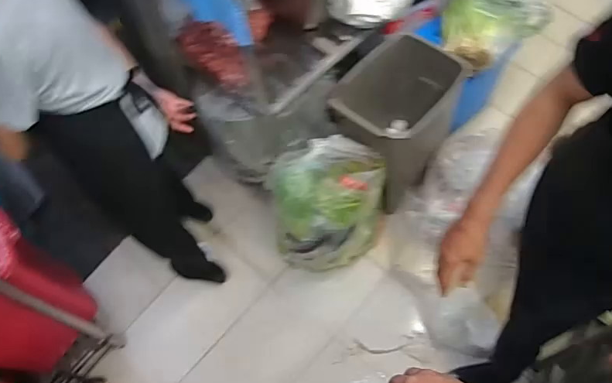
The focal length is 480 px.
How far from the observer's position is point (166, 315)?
1.631 meters

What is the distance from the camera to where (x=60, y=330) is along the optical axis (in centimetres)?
138.1

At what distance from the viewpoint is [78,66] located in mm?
774

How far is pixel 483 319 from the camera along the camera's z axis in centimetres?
137.4

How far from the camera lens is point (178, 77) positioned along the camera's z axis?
1.468 meters

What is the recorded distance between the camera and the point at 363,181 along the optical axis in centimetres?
138.6

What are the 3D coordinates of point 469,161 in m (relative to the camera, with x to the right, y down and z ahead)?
(0.495, -0.094, 1.386)

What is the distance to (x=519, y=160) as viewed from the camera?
2.251ft

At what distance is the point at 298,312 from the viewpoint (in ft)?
5.199

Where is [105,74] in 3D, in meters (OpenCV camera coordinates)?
(-0.389, -0.227, 0.848)

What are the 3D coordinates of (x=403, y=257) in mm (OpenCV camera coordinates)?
(334, 226, 1603)

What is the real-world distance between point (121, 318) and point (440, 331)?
112.7cm

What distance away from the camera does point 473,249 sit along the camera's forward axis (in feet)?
2.390
